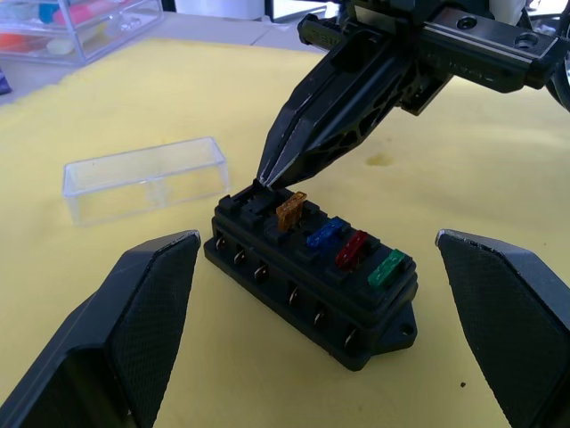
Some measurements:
* **range to pixel (175,349):** 82 millimeters
* **spatial distance the fuse box @ (312,281) to the small fuses @ (339,250):** 18 millimeters
* **which farther pixel (513,80) or pixel (246,359):** pixel (246,359)
* **pixel (48,238) range from camera:** 184 millimeters
* **the fuse box @ (312,281) observed depth:** 132 millimeters
* **nearer the camera, pixel (435,77) or pixel (69,168):** pixel (435,77)
